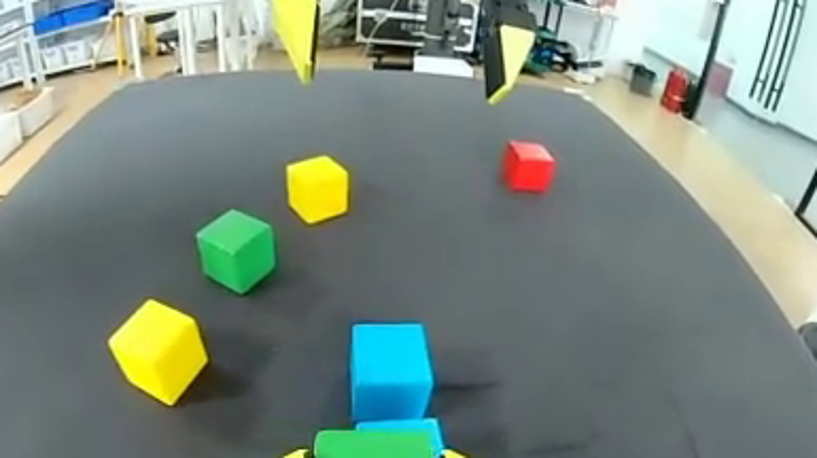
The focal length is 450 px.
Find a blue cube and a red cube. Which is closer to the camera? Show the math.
Blue cube: pixel (389, 357), depth ≈ 17.7 cm
Red cube: pixel (531, 166), depth ≈ 33.0 cm
Depths: 17.7 < 33.0
Closer: blue cube
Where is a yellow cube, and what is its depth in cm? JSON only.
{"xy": [158, 350], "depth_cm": 16.6}
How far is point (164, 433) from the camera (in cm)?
17.1
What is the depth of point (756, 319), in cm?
25.6
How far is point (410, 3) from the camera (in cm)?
301.3
